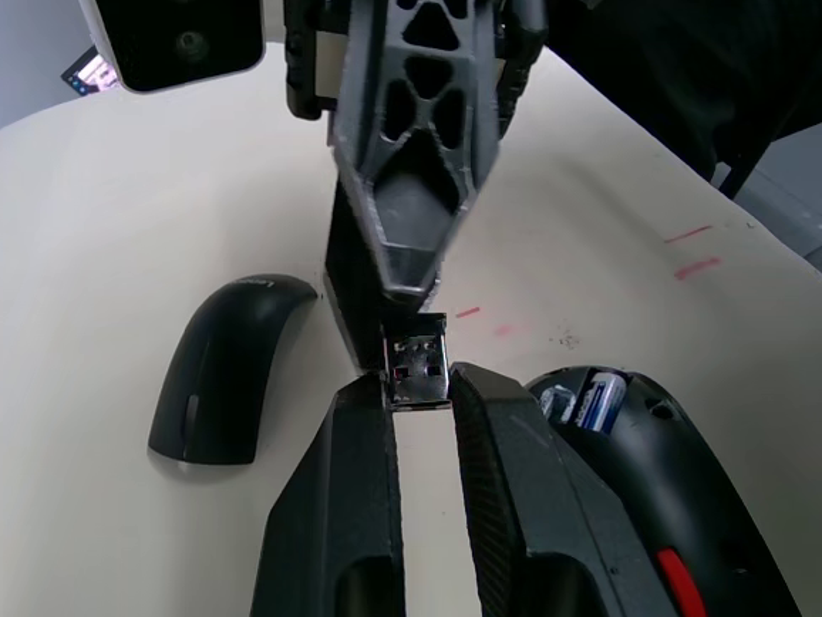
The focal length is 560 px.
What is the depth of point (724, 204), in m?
0.26
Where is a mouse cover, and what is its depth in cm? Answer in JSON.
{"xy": [226, 387], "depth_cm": 25.1}
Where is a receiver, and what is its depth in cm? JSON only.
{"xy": [413, 370], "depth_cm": 10.8}
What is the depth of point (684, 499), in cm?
16.5
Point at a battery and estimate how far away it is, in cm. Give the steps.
Pixel: (593, 403)
Opposite edges: (585, 395), (618, 407)
Apparent size = √((618 − 585)² + (407 − 395)²) = 35 px
Real size ≈ 1.1 cm
Depth = focal length × real size / apparent size = 560 × 1.1 / 35 = 17.6 cm
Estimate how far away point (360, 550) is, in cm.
6.0
